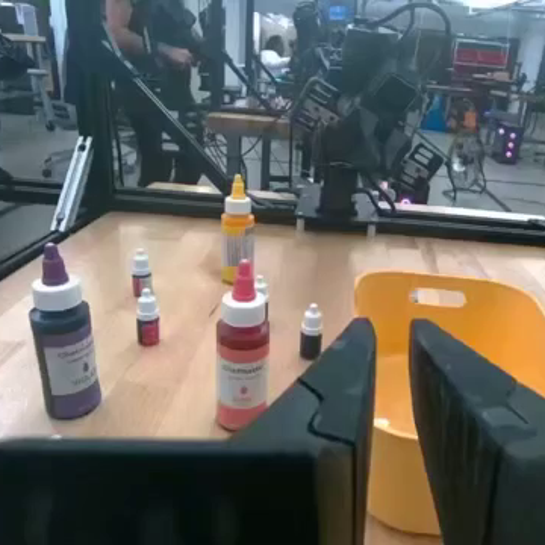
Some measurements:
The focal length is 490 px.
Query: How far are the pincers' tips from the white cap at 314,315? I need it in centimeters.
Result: approximately 31.0 cm
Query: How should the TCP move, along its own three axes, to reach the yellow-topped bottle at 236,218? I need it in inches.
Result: left: 4.8 in, down: 3.0 in and forward: 16.1 in
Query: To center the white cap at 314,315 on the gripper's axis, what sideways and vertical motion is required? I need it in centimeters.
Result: left: 3.3 cm and down: 12.7 cm
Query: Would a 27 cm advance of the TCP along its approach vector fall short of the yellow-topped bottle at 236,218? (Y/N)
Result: Y
